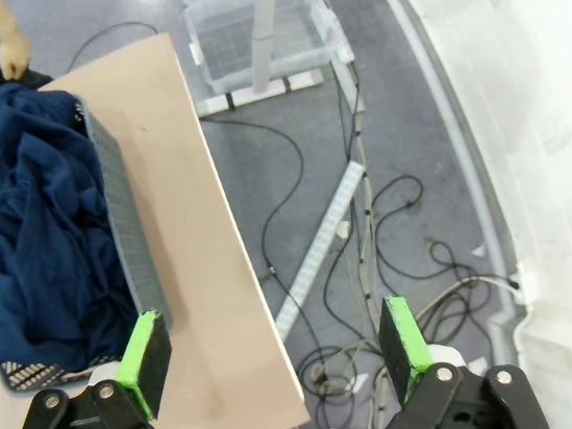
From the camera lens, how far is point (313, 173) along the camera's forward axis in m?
1.389

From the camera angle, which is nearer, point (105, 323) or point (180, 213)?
point (105, 323)

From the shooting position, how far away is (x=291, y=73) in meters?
1.384

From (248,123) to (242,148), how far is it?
10.0 cm

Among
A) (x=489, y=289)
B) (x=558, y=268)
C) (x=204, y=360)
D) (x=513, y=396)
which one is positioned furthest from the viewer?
(x=489, y=289)

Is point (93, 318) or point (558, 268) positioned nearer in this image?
point (93, 318)

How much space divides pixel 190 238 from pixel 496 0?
1.181 m

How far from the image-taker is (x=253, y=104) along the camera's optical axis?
1.395 meters

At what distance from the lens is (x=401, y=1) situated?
1453 mm

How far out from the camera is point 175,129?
0.484 m

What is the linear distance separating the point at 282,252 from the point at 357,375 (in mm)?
553

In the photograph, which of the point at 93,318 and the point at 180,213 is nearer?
the point at 93,318

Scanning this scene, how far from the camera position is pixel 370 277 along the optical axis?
136.8 centimetres

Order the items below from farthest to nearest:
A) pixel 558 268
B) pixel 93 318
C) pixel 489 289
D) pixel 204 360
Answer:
pixel 489 289 → pixel 558 268 → pixel 204 360 → pixel 93 318

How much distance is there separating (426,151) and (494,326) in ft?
2.558

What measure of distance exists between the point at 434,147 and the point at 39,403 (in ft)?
5.068

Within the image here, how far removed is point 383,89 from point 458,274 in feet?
2.631

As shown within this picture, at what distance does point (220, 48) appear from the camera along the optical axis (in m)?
1.370

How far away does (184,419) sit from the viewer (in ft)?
1.472

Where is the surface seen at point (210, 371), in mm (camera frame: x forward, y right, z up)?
(458, -98, -204)

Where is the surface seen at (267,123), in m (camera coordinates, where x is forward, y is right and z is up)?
(1.392, -0.071, 0.342)

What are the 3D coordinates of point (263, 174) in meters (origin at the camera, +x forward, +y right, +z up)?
(1.376, -0.084, 0.146)

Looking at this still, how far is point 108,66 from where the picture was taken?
48.7 cm
